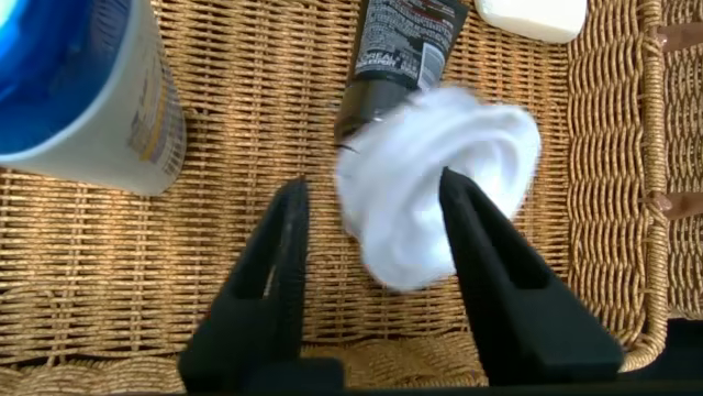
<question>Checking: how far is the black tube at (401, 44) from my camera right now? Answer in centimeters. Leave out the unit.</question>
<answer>19.7</answer>
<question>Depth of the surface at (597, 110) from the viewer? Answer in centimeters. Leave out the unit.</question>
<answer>25.6</answer>
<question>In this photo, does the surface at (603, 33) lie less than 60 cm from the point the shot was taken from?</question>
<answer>Yes</answer>
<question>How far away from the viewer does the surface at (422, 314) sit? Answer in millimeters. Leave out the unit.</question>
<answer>236</answer>
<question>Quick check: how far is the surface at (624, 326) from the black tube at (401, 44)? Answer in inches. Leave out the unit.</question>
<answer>8.9</answer>
